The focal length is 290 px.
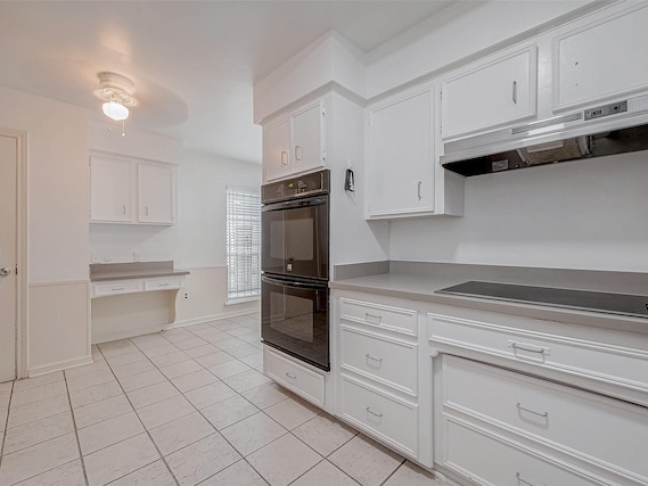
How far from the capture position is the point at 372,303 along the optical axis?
170 centimetres

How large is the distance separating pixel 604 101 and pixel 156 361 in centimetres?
381

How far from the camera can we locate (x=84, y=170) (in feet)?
9.43

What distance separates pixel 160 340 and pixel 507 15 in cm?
430

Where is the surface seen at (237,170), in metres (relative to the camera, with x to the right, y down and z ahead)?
(-1.41, -1.19, 4.74)

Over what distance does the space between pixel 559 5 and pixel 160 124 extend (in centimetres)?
357

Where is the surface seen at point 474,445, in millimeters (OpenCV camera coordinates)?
(688, 929, 1347)

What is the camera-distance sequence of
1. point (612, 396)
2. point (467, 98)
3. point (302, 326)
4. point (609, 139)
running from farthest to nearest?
point (302, 326) → point (467, 98) → point (609, 139) → point (612, 396)

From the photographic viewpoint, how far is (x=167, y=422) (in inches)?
76.0

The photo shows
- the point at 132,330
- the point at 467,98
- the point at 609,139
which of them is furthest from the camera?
the point at 132,330

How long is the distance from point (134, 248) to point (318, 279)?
2992mm

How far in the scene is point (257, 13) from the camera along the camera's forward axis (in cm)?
173

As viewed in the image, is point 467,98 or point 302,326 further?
point 302,326

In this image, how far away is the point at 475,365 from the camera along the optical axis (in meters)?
1.35

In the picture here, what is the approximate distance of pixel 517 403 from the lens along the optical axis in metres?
1.24

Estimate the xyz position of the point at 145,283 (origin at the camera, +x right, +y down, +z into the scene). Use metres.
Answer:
(-2.12, 0.49, 3.44)

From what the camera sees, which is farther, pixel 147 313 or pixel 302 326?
pixel 147 313

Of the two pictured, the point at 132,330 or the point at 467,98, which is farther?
the point at 132,330

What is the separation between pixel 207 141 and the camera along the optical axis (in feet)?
12.7

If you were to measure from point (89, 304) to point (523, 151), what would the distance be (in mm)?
3788

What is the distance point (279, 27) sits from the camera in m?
1.85

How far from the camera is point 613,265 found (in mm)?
1471

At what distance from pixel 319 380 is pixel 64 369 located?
2534 mm
